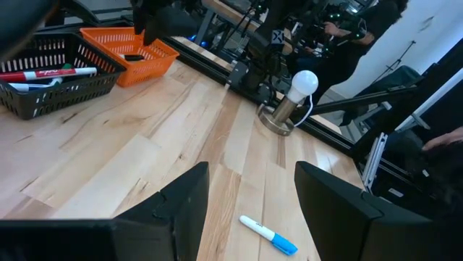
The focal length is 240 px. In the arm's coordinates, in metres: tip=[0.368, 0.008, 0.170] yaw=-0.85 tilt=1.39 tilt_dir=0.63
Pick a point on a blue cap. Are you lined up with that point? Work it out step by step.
Blue cap: pixel (280, 242)
Going straight down, the gripper lands: below the picture
Error right in the picture: about 0.137 m
Error up in the picture: about 0.103 m
Picture right, in the arm's axes = (cos(yaw), sin(yaw)) = (cos(-0.85), sin(-0.85)) = (0.660, -0.751)
Picture up, in the arm's axes = (-sin(yaw), cos(yaw)) = (0.751, 0.660)
Move = error right * picture right + error up * picture up = 0.137 * (0.660, -0.751) + 0.103 * (0.751, 0.660) = (0.168, -0.035) m
Goal = tip + move = (0.368, 0.008) + (0.168, -0.035) = (0.536, -0.027) m
Distance to move = sqrt(0.168^2 + (-0.035)^2) = 0.172 m
Lined up (within 0.02 m)? 0.172 >= 0.02, so no
